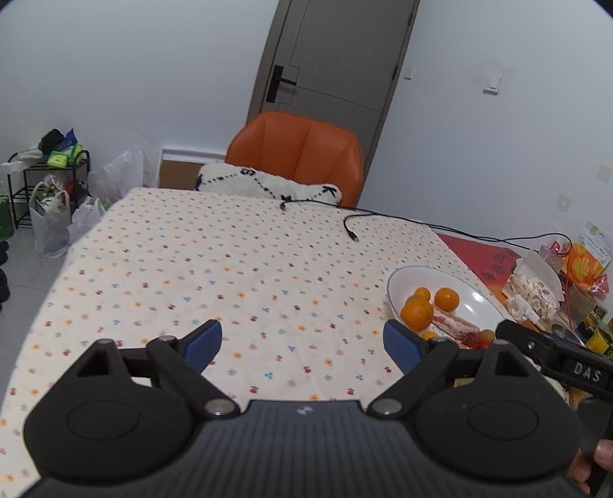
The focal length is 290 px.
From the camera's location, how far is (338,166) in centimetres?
94.5

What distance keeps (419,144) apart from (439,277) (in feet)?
4.182

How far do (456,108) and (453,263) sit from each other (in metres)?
1.035

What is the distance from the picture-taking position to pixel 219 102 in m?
1.459

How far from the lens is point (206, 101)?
1.433 metres

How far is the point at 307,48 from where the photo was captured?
1.374 m

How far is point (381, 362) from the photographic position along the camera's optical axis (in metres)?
0.283

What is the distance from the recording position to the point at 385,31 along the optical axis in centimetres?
137.9

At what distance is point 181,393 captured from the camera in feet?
0.215

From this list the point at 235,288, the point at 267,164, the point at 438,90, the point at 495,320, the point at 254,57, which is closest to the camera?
the point at 235,288

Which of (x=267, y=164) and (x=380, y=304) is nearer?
(x=380, y=304)

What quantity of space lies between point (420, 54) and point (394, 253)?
160.6 cm

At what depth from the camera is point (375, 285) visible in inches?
16.03

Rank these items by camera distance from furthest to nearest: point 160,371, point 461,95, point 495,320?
point 461,95
point 495,320
point 160,371

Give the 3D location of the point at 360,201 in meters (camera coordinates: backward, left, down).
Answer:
(-1.999, -0.402, -0.389)

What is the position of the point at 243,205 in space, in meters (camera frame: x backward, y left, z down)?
(-0.534, 0.118, -0.097)

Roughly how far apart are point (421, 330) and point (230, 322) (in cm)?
21.7

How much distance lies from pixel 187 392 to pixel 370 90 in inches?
77.18

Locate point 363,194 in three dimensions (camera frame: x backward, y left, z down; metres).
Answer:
(-1.979, -0.420, -0.439)

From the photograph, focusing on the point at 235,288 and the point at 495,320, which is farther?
the point at 495,320

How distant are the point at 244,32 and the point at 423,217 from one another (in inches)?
57.39

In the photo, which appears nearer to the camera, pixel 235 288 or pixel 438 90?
pixel 235 288

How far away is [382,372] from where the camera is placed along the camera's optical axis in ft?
0.887
